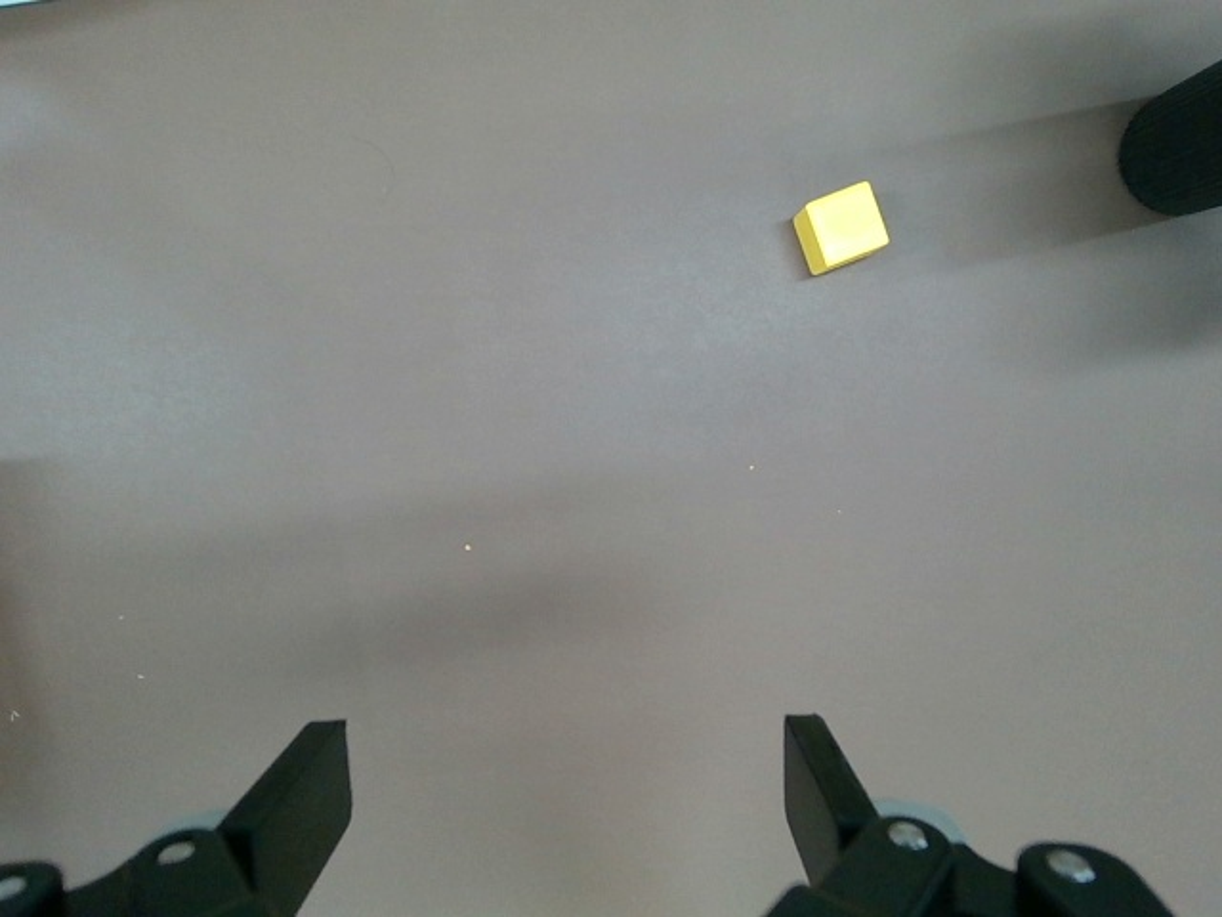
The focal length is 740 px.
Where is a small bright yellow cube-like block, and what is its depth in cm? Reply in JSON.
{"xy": [842, 230], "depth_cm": 54.5}
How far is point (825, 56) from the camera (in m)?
0.575
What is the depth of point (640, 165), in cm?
58.7
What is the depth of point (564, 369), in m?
0.606
